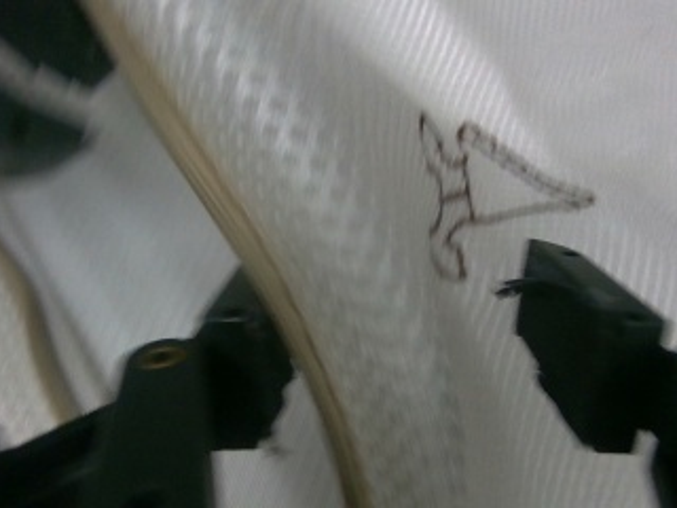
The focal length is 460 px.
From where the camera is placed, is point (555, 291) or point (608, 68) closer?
point (555, 291)

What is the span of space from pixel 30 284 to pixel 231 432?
102mm

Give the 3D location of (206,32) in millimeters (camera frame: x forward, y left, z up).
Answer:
(79, 22, 38)

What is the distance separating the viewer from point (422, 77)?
0.592 ft

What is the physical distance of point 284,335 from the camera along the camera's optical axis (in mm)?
80

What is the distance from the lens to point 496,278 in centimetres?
16.2

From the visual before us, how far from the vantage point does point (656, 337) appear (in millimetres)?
67

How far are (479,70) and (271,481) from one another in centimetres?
16.7

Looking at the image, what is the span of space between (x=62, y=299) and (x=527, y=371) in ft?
0.473

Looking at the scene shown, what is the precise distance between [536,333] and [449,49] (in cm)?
13.9

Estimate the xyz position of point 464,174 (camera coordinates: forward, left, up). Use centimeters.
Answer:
(17.2, -4.8, 3.0)

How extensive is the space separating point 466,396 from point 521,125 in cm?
11.0

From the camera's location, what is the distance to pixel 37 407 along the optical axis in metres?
0.113

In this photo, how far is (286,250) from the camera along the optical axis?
0.081 metres

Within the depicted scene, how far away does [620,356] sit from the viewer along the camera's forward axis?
0.068 meters

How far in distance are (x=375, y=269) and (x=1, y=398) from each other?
0.098 metres

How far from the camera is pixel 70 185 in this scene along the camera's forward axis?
0.145 m

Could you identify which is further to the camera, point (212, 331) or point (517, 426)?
point (517, 426)

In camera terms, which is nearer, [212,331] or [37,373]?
[212,331]

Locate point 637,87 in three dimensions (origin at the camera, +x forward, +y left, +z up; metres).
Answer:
(0.198, -0.134, 0.075)

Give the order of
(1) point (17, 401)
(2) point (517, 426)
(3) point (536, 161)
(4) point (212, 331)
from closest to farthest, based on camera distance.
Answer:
(4) point (212, 331) < (1) point (17, 401) < (2) point (517, 426) < (3) point (536, 161)

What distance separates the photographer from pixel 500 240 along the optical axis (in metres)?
0.166

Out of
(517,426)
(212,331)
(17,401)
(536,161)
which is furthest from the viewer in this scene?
(536,161)
